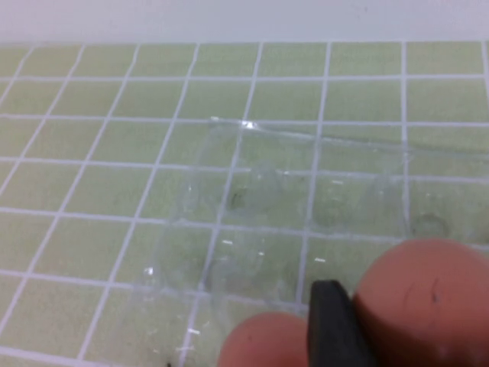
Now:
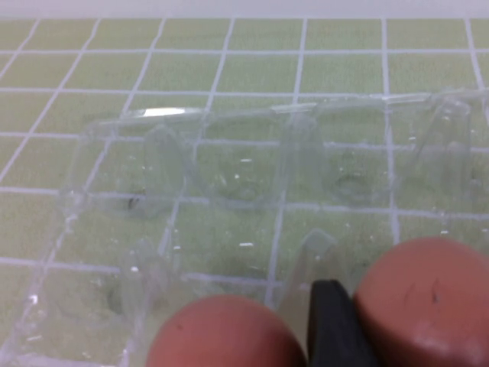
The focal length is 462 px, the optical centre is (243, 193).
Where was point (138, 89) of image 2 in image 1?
[178, 117]
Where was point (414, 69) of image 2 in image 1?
[431, 96]
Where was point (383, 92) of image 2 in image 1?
[400, 120]
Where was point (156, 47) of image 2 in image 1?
[192, 74]
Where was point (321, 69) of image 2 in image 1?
[343, 96]
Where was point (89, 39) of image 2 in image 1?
[131, 66]
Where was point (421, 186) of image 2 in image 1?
[432, 215]
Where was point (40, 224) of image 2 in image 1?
[100, 248]
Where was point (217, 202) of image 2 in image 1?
[250, 229]
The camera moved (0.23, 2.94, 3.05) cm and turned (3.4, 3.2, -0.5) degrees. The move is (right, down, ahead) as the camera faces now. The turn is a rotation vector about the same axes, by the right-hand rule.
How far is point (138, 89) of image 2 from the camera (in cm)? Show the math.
In image 1: (178, 117)
Lens distortion: small
Corrected for the turn = (178, 117) rotated by (-3.4, -3.2, 0.5) degrees = (153, 144)
Disparity in y = 144 − 89 = 55 px
Pixels from centre = 144 − 193 = -49 px
Depth = (focal length × move down − pixels from centre × move ahead) ÷ disparity = (462 × 2.94 − (-49) × 3.05) ÷ 55 = (1358.28 − (-149.45)) ÷ 55 = 1507.73 ÷ 55 = 27.4 cm
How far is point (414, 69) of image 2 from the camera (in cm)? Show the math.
In image 1: (431, 96)
Lens distortion: small
Corrected for the turn = (431, 96) rotated by (-3.4, -3.2, 0.5) degrees = (400, 127)
Disparity in y = 127 − 69 = 58 px
Pixels from centre = 127 − 193 = -66 px
Depth = (focal length × move down − pixels from centre × move ahead) ÷ disparity = (462 × 2.94 − (-66) × 3.05) ÷ 58 = (1358.28 − (-201.3)) ÷ 58 = 1559.58 ÷ 58 = 26.9 cm
